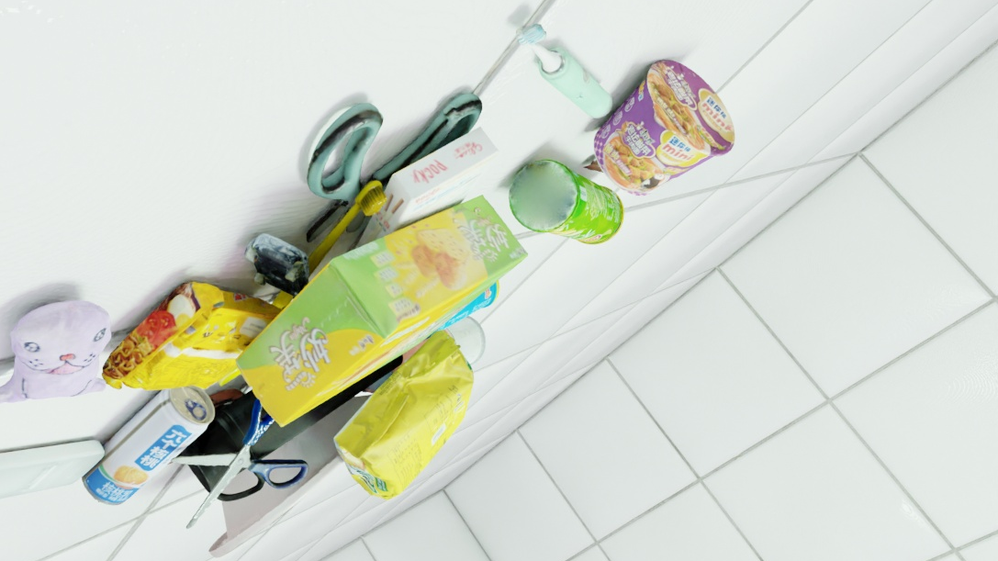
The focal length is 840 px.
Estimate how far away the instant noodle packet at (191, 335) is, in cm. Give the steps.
Edge pixels: (103, 377), (279, 308)
Physical size across the line of sight ≈ 14.9 cm
Size in pixels = √((279 - 103)² + (377 - 308)²) = 189 px
Distance from the camera = focal length × physical size / size in pixels = 840 × 14.9 / 189 = 66.2 cm
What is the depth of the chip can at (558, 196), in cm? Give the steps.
Edge pixels: (511, 179), (617, 232)
Physical size across the line of sight ≈ 12.7 cm
Size in pixels = √((617 - 511)² + (232 - 179)²) = 119 px
Distance from the camera = focal length × physical size / size in pixels = 840 × 12.7 / 119 = 89.6 cm
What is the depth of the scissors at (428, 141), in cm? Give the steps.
Edge pixels: (305, 234), (481, 111)
Physical size across the line of sight ≈ 15.9 cm
Size in pixels = √((481 - 305)² + (234 - 111)²) = 215 px
Distance from the camera = focal length × physical size / size in pixels = 840 × 15.9 / 215 = 62.1 cm
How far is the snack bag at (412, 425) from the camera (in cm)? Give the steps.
Edge pixels: (464, 355), (355, 480)
Physical size across the line of sight ≈ 17.7 cm
Size in pixels = √((464 - 355)² + (480 - 355)²) = 166 px
Distance from the camera = focal length × physical size / size in pixels = 840 × 17.7 / 166 = 89.6 cm
